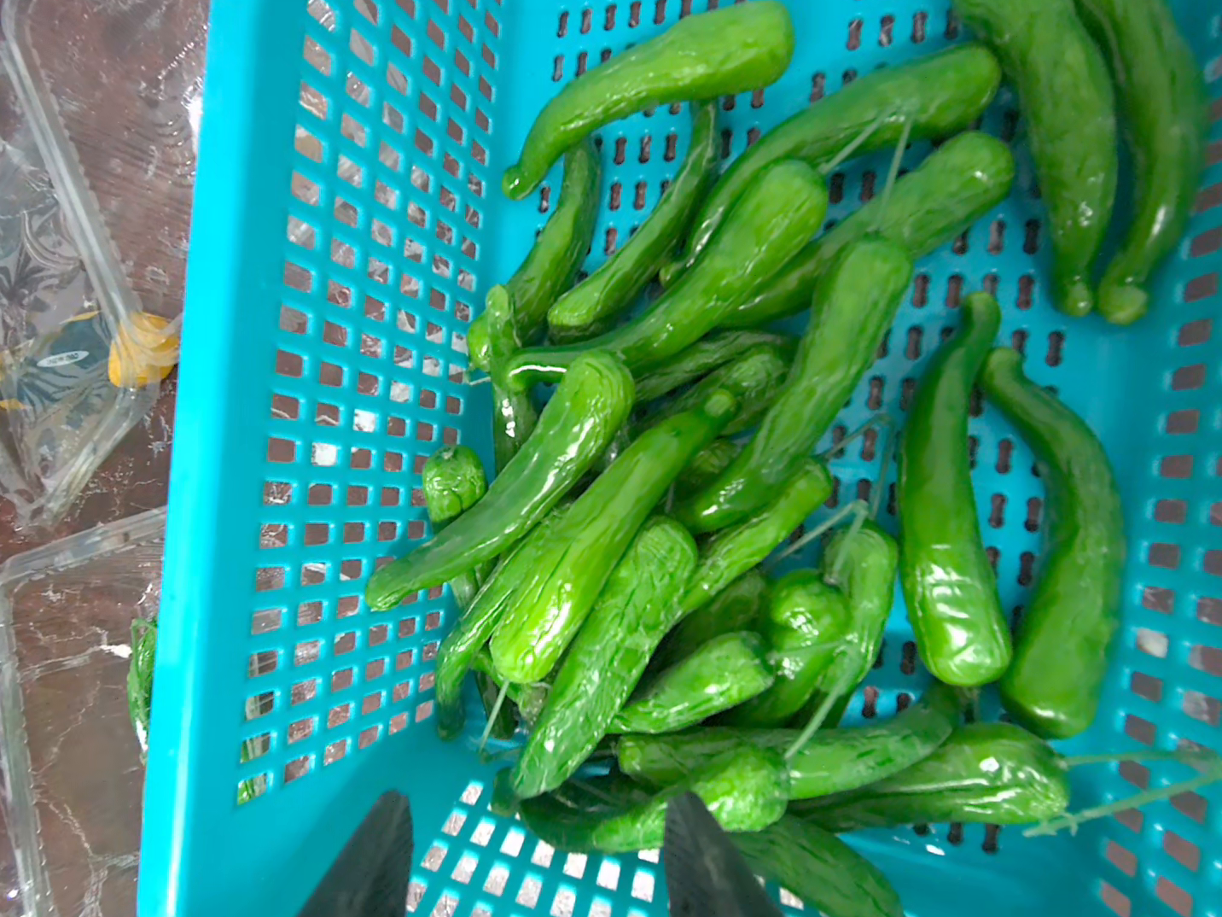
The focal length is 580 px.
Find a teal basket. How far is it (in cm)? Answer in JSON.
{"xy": [374, 93], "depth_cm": 18.7}
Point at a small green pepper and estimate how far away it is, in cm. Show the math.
Pixel: (949, 581)
Edge pixels: (947, 341), (958, 685)
Apparent size = √((958 - 947)² + (685 - 341)²) = 344 px
Actual size ≈ 10.1 cm
Distance from the camera = focal length · actual size / apparent size = 580 · 10.1 / 344 = 17.0 cm
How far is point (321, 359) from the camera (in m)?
0.179
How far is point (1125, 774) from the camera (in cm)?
16.9
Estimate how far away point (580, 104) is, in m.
0.205
